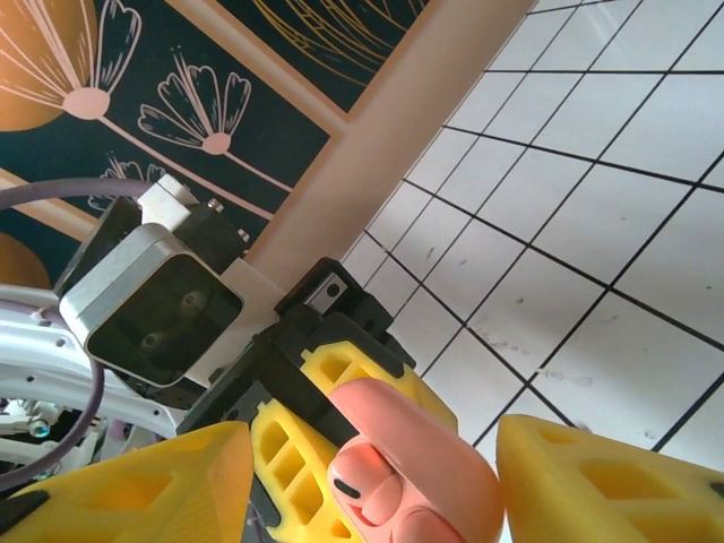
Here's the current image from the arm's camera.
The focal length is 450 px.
Depth reading at point (x=232, y=407) in inches? Digits only. 6.5
Between point (x=188, y=61) and point (x=106, y=508), which is at greater depth? point (x=188, y=61)
Need depth of point (x=595, y=207) from the camera. (in inches) Digits only. 15.6
Estimate the distance from the camera to point (x=131, y=20). (in inches) Digits only. 22.6
